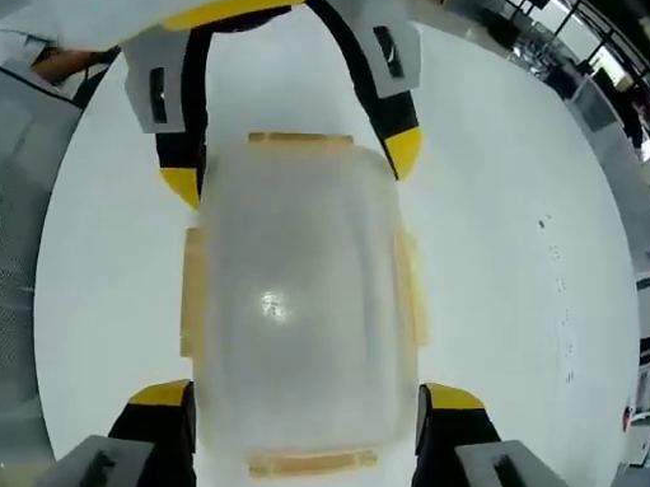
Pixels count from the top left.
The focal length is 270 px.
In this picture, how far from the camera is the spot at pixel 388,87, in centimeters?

9.7 centimeters

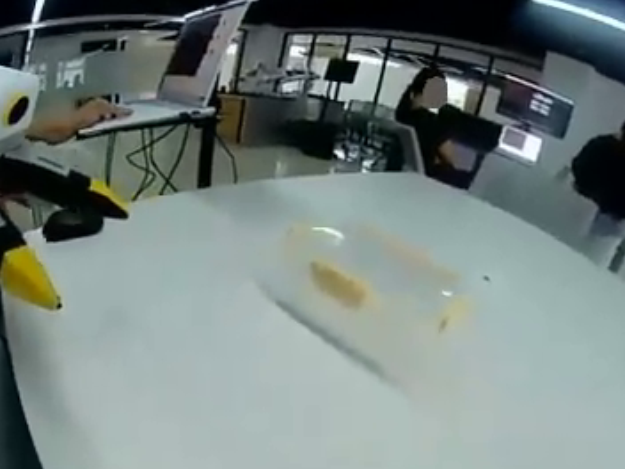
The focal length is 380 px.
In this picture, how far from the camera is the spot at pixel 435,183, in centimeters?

116.1 centimeters

